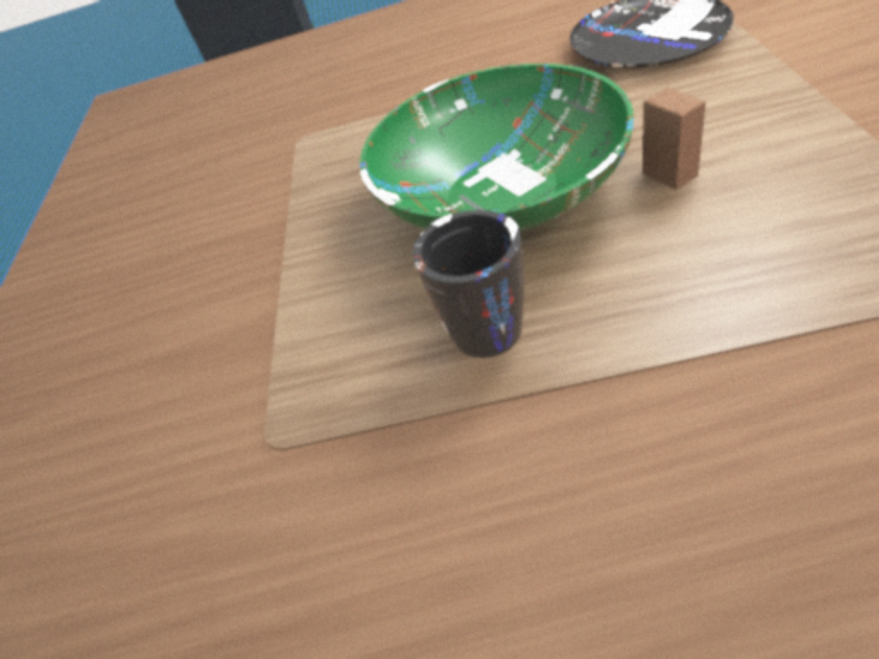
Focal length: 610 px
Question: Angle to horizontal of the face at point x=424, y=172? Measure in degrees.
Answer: 32 deg

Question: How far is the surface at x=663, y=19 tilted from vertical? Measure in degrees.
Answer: 90 deg

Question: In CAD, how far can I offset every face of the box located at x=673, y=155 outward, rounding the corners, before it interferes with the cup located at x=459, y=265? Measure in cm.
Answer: 13 centimetres

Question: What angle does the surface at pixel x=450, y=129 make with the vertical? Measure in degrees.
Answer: 50 deg

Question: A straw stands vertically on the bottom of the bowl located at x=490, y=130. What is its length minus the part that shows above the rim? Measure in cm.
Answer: 5 centimetres

